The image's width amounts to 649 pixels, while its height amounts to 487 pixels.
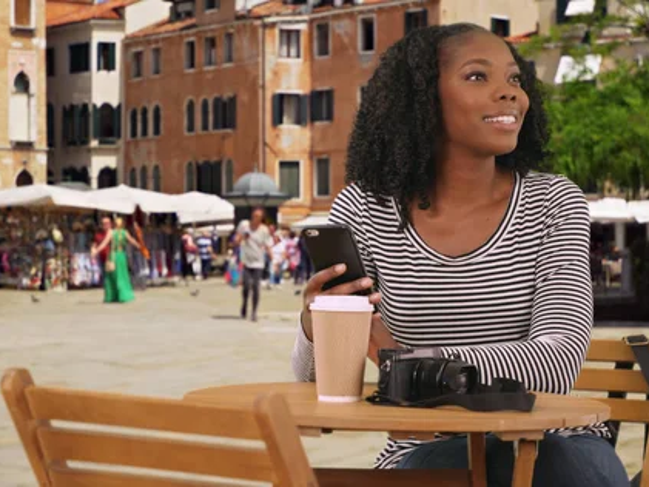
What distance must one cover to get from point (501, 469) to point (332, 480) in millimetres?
312

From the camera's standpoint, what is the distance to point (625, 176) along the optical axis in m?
22.7

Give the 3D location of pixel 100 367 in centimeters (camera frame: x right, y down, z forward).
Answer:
(-190, 106, 1515)

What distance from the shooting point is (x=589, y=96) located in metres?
24.1

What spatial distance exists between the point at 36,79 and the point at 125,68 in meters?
4.43

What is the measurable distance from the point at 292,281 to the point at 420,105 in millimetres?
48205

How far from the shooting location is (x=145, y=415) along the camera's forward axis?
2394 mm

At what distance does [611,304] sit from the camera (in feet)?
83.7

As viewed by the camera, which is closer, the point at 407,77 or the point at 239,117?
the point at 407,77

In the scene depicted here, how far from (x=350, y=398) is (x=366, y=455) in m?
5.95

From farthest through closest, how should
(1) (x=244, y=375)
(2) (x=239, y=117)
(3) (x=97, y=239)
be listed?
1. (2) (x=239, y=117)
2. (3) (x=97, y=239)
3. (1) (x=244, y=375)

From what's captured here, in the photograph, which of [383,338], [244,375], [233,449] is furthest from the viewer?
[244,375]

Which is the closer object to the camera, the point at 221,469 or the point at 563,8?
the point at 221,469

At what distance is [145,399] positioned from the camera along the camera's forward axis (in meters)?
2.38

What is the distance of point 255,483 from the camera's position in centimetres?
238

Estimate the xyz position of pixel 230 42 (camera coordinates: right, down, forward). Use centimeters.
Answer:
(-367, -785, 6919)

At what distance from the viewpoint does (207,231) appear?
5694 cm

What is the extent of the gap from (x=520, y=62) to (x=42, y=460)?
1.63 meters

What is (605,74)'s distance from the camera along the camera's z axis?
972 inches

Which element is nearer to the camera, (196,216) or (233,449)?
(233,449)

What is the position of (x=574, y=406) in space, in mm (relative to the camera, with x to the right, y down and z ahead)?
(423, 276, 2989)

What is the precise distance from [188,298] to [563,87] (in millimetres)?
11819

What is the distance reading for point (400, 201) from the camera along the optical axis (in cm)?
376
